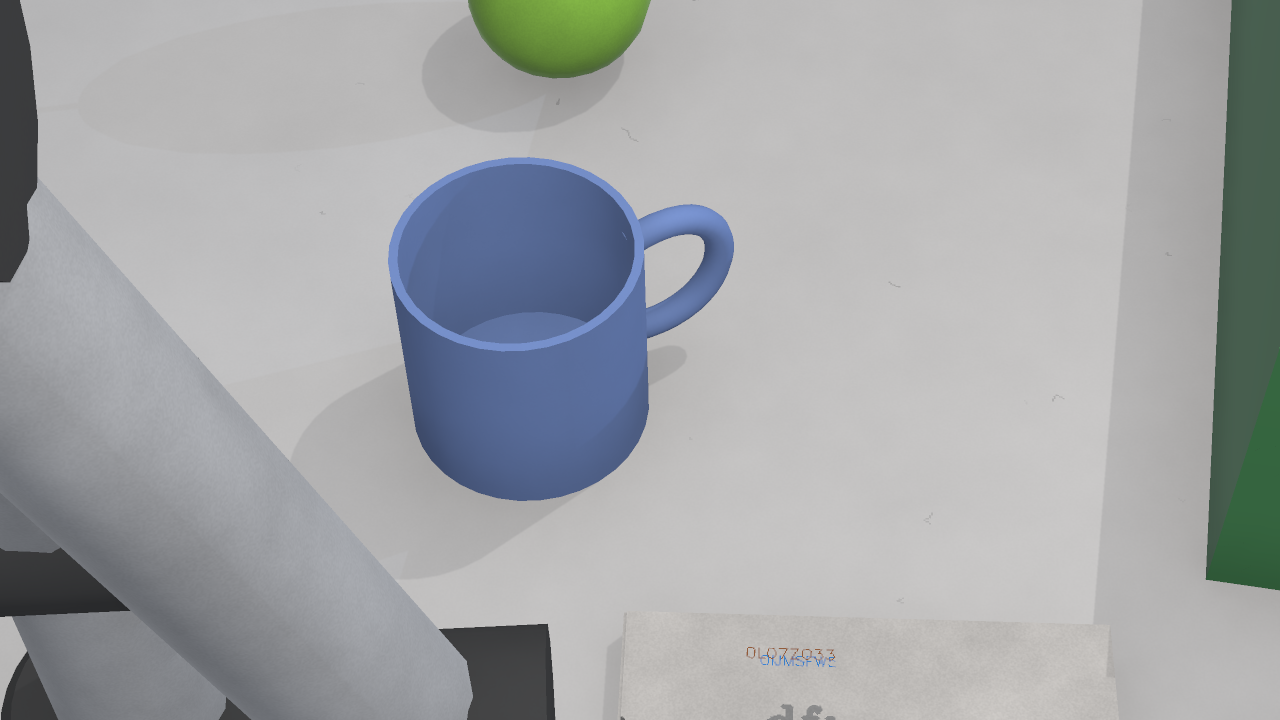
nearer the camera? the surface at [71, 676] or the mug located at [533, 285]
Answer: surface at [71, 676]
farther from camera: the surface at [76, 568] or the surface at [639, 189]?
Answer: surface at [639, 189]
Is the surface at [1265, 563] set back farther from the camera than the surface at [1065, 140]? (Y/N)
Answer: N.
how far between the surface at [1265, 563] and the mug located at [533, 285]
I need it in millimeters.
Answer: 262
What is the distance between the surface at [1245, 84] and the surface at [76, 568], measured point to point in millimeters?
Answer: 459
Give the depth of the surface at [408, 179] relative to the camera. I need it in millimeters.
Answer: 851
